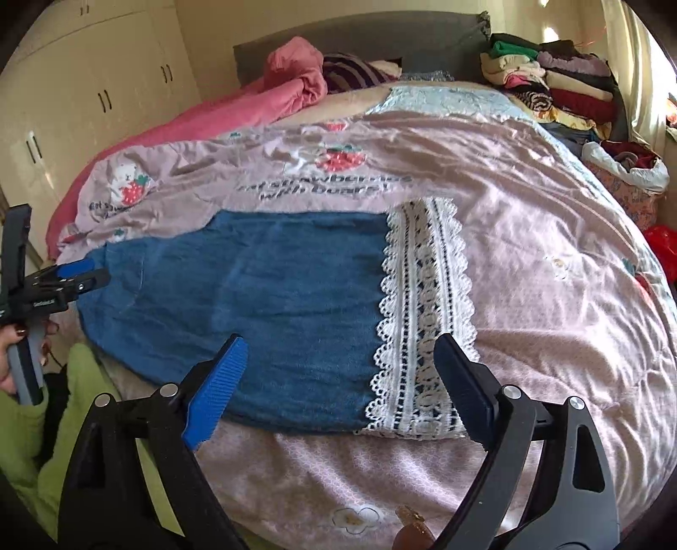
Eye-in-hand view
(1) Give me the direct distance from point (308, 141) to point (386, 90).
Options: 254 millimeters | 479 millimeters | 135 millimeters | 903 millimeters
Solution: 903 millimeters
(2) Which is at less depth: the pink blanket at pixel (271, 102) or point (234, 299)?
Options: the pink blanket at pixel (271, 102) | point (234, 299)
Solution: point (234, 299)
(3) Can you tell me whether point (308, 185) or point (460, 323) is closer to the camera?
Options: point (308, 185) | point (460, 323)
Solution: point (460, 323)
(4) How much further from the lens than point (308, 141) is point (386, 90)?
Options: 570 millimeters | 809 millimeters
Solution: 570 millimeters
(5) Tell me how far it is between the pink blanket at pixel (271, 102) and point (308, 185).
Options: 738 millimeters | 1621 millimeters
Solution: 738 millimeters
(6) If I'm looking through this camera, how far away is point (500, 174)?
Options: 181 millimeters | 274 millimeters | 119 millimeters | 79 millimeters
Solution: 274 millimeters
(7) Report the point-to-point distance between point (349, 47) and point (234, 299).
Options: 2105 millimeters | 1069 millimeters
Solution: 2105 millimeters
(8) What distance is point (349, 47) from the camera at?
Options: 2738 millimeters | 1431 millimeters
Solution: 1431 millimeters
